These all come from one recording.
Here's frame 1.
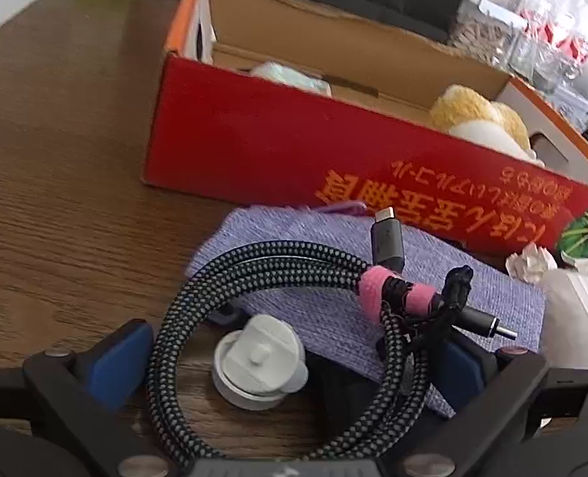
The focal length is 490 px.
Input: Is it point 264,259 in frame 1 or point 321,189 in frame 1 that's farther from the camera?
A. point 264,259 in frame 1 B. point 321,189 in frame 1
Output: B. point 321,189 in frame 1
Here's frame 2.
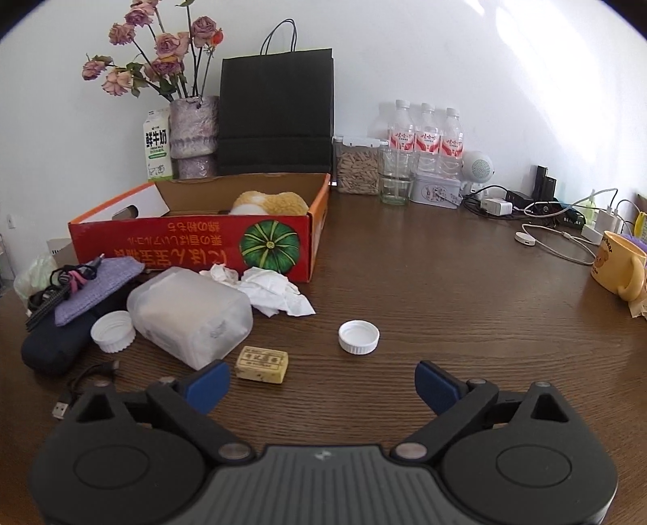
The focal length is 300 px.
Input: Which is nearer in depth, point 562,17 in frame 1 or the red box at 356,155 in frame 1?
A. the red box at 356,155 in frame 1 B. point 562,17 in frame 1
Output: A. the red box at 356,155 in frame 1
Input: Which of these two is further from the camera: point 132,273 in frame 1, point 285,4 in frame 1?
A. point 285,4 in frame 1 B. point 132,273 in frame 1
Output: A. point 285,4 in frame 1
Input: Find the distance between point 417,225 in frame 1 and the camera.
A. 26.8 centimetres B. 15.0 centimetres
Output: A. 26.8 centimetres
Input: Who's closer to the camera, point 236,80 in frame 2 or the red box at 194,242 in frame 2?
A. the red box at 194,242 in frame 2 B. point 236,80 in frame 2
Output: A. the red box at 194,242 in frame 2
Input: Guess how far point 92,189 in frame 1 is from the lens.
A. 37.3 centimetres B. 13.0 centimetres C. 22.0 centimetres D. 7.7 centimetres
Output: C. 22.0 centimetres
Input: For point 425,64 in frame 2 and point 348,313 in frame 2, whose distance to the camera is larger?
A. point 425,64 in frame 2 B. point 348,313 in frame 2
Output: A. point 425,64 in frame 2
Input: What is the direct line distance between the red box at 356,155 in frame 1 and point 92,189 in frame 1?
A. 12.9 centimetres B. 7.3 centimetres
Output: A. 12.9 centimetres
